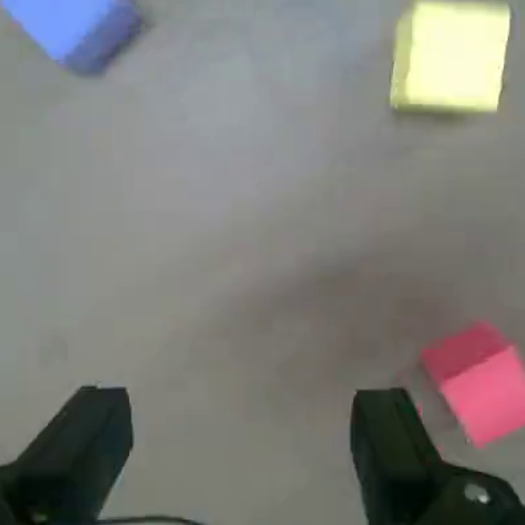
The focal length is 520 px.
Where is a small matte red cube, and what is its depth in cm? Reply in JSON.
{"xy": [476, 365], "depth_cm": 37.4}
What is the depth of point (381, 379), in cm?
43.9
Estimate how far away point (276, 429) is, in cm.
44.8
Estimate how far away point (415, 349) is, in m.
0.434
